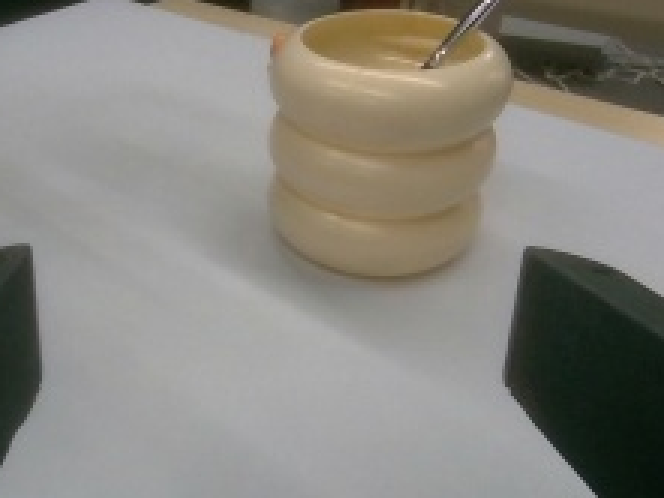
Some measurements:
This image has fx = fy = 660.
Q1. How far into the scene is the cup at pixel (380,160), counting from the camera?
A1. The cup at pixel (380,160) sits about 27.2cm away.

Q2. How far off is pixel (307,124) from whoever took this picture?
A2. 27.3cm.

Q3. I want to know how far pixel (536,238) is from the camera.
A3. Depth: 34.7cm.

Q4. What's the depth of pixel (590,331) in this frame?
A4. I'd estimate 8.9cm.

